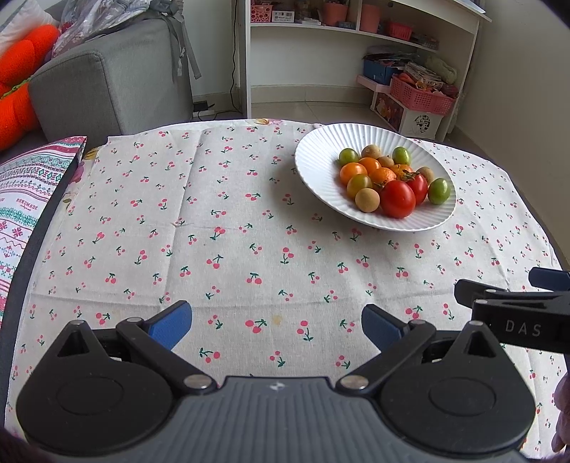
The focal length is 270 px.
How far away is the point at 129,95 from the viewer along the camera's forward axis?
1.276 feet

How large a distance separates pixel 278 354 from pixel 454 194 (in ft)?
0.896

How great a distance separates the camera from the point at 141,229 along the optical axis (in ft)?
0.903

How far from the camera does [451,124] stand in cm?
101.8

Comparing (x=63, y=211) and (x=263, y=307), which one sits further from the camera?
(x=63, y=211)

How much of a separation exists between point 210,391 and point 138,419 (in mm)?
20

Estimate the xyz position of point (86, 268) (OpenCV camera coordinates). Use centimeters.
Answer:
(-21.2, 2.8, 24.0)

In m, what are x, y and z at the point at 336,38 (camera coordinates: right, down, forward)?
(0.294, -1.008, 0.989)

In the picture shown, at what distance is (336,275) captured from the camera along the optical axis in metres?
0.247

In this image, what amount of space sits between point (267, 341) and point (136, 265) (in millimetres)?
153

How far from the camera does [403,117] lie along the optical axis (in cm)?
101.2

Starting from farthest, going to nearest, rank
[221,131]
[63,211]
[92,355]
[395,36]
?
[395,36] > [221,131] > [63,211] > [92,355]

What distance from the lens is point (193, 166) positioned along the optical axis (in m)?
0.341

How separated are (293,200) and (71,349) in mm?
271

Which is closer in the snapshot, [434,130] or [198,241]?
[198,241]

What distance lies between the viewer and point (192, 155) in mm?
361

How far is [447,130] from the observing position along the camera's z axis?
1.048 m

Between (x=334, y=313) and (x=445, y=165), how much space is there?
0.349 m

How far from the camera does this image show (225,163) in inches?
13.62

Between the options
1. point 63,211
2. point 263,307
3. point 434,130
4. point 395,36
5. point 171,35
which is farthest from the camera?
point 434,130

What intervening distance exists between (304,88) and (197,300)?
1306 mm

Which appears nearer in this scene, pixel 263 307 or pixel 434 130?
pixel 263 307

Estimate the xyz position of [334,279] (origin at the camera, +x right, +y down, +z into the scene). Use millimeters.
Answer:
(54, 34, 244)
